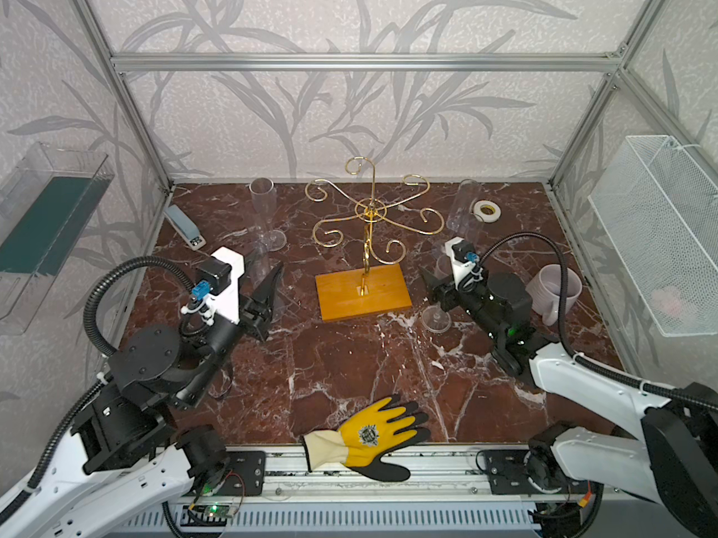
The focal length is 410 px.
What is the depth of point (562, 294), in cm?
64.3
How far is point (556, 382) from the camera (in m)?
0.59
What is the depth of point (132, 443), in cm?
43.1
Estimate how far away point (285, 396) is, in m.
0.85
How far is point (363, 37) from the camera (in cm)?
94.8
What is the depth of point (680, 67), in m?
0.83
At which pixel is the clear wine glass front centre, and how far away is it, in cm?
(460, 221), 100.1 cm
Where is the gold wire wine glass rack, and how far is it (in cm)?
(326, 235), 110.8 cm
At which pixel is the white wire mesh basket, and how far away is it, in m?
(699, 263), 0.637 m
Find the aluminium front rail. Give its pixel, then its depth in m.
(293, 474), 0.766 m
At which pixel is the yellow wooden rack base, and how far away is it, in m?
(342, 295), 0.977 m
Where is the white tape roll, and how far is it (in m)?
(492, 218), 1.151 m
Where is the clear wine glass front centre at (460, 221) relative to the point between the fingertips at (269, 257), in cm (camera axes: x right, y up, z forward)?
38.9, 4.5, 42.3
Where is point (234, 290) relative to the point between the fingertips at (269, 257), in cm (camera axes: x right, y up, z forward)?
-2.1, -2.7, -10.6
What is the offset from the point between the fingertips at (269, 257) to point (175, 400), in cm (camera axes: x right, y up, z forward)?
-9.1, -15.6, -10.4
